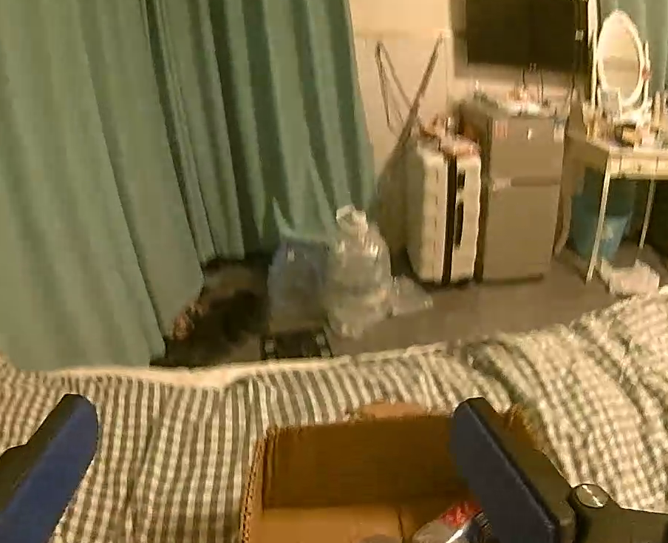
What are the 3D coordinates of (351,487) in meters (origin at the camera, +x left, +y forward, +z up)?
(-0.023, 0.444, -0.228)

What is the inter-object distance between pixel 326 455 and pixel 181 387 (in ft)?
1.03

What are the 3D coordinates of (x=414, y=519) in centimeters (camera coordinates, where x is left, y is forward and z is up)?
(-9.7, 45.2, -27.8)

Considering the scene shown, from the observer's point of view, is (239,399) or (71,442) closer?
(71,442)

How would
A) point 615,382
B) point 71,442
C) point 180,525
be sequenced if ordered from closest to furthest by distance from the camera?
point 71,442, point 180,525, point 615,382

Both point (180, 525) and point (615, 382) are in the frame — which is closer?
point (180, 525)

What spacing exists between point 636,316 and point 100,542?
0.90 metres

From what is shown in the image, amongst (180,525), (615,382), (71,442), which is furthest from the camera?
(615,382)

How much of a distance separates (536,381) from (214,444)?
1.500 ft

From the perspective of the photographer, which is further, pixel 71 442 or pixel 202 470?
pixel 202 470

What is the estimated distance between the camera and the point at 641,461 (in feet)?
1.52

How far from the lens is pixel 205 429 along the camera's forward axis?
1.868 feet

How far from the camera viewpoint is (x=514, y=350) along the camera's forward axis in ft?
2.17

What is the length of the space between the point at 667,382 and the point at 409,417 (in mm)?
498

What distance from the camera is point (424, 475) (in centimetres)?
43.6

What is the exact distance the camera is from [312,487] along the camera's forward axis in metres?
0.44

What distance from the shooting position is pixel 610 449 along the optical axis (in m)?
0.49

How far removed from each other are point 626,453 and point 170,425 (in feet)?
2.05

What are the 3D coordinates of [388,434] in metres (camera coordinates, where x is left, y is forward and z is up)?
(-0.053, 0.407, -0.153)

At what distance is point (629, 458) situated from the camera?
0.47 meters

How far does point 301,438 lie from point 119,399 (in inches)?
13.54

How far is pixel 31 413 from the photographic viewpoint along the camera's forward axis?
0.53 metres

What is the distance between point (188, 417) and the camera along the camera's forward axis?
58.3 centimetres
